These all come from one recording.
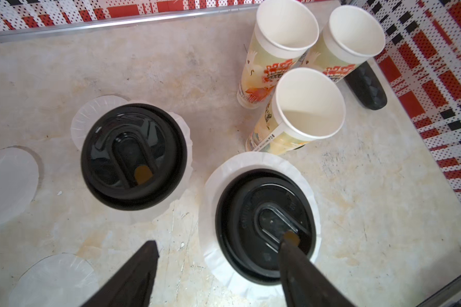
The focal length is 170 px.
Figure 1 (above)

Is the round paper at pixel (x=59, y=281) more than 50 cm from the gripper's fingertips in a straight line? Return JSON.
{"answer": false}
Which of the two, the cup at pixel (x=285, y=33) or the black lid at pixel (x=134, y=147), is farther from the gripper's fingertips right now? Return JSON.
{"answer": "cup"}
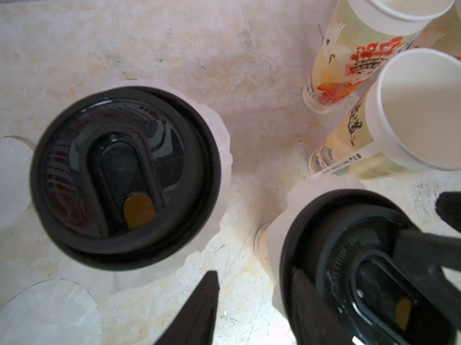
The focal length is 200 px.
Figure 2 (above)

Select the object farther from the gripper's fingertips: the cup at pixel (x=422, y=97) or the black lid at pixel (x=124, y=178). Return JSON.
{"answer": "cup"}
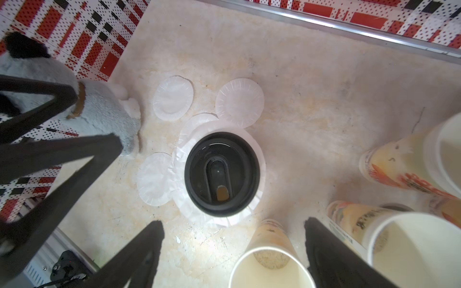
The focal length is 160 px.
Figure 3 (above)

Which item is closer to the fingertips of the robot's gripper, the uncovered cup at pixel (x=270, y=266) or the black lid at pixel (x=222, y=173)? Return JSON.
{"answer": "black lid"}
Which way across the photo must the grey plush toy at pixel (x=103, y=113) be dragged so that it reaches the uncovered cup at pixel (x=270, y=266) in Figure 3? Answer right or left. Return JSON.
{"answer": "right"}
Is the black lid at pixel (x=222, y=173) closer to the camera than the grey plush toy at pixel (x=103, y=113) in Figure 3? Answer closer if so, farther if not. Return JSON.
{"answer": "closer"}
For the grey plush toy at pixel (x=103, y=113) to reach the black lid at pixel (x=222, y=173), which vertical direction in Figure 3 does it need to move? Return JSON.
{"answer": "down"}
